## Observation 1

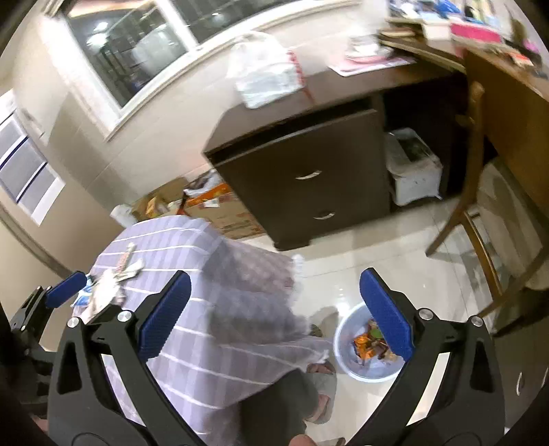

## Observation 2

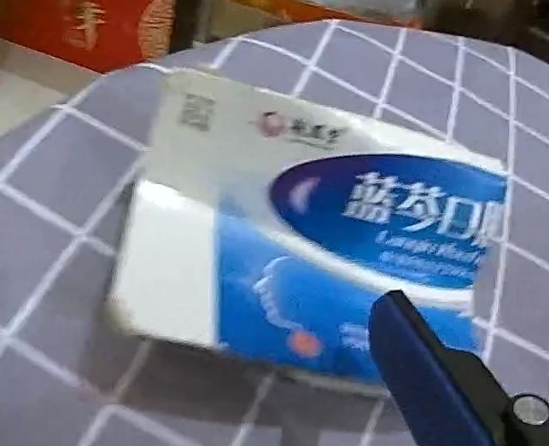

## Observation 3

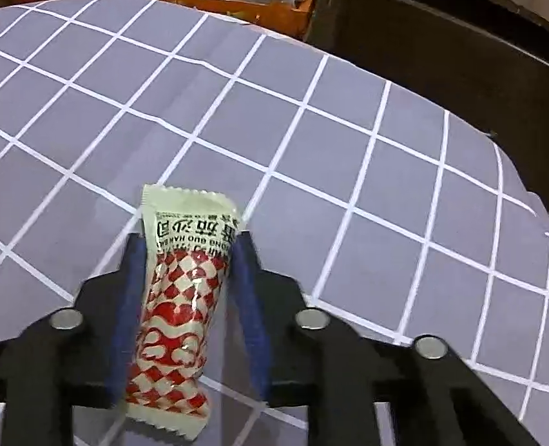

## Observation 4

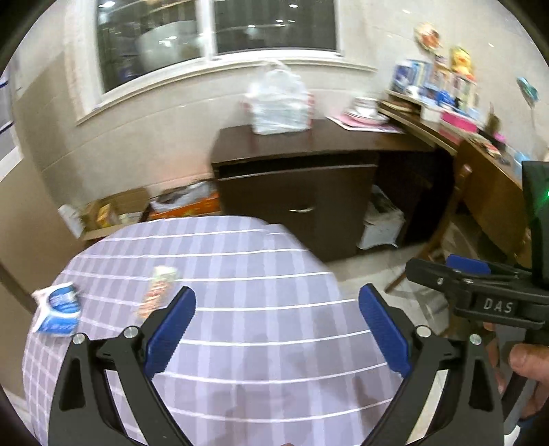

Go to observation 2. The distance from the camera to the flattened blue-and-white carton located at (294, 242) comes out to 16 cm.
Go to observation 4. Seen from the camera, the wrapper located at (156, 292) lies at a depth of 21 cm.
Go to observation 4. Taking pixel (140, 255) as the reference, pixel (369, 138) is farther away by 46 cm.
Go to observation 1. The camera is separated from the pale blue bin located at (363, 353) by 57 cm.
